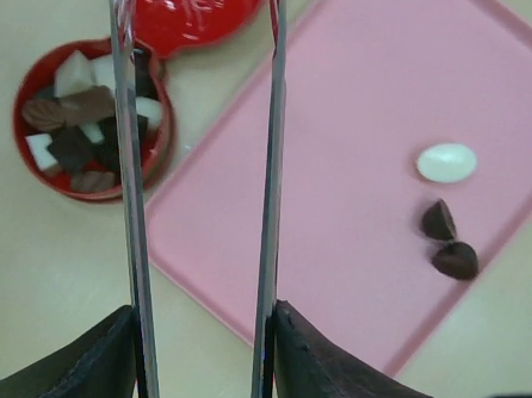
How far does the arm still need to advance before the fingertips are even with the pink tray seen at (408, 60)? about 9.9 inches
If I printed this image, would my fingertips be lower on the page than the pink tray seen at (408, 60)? yes
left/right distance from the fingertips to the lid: 0.6 inches to the left
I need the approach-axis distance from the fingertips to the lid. about 10.4 inches
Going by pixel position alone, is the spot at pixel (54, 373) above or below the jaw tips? below
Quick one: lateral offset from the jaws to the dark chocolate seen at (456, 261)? 6.7 inches to the right
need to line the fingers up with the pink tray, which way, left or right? right
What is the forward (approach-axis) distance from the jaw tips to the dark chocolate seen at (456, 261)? about 4.9 inches
